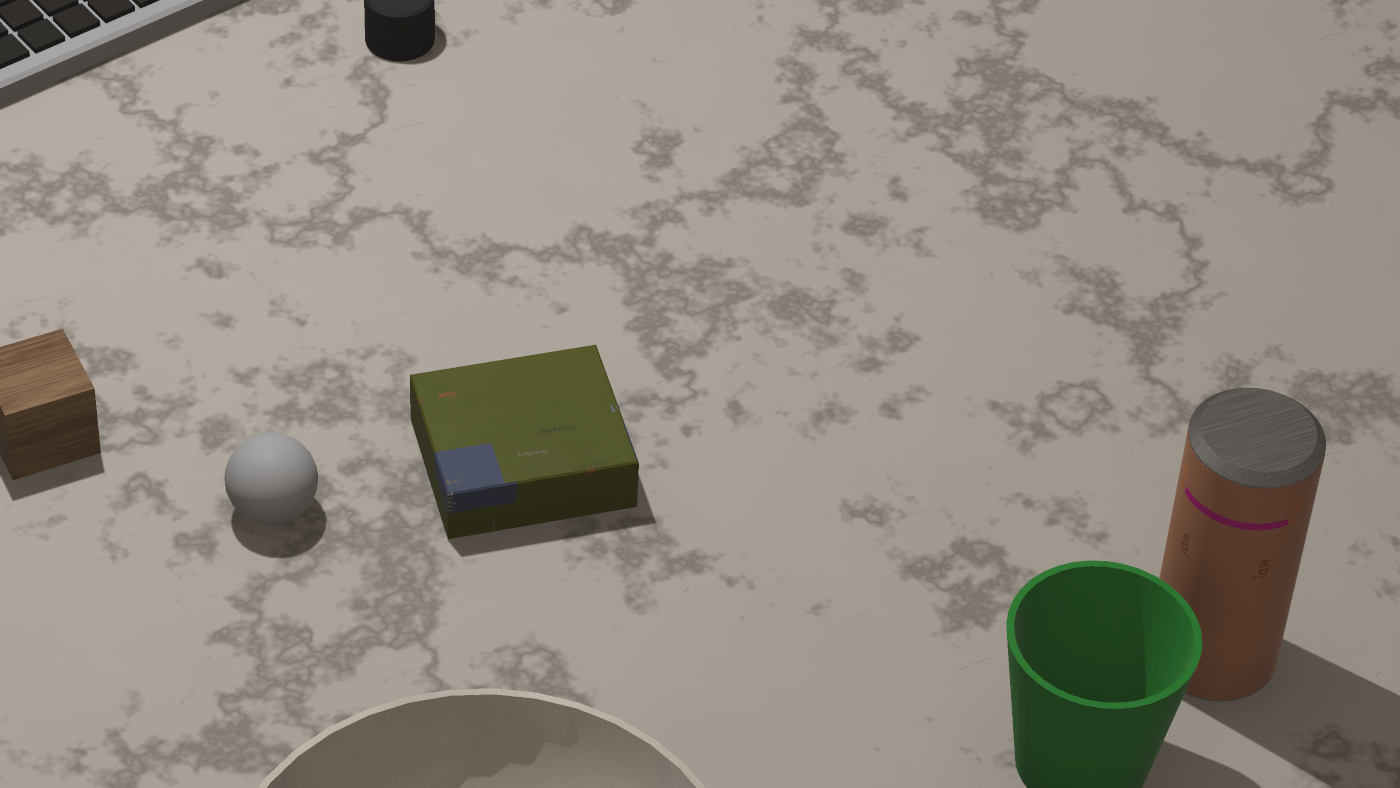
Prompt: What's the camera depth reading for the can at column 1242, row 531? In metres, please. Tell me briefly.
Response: Roughly 1.47 metres.

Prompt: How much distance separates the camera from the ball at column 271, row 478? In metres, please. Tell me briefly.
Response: 1.57 metres, roughly.

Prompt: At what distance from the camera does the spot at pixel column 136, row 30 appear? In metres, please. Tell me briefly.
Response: Estimated at 1.80 metres.

